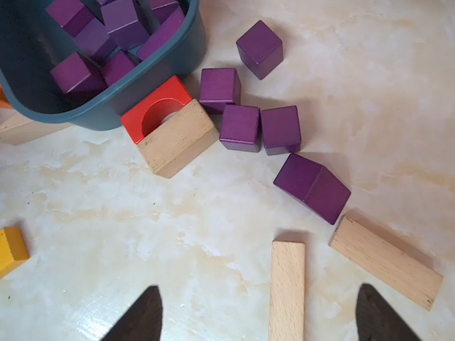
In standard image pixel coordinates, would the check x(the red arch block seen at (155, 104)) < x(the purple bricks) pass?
Yes
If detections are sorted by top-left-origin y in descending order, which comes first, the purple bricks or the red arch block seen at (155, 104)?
The purple bricks
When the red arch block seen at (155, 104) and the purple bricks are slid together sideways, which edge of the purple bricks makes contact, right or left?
Left
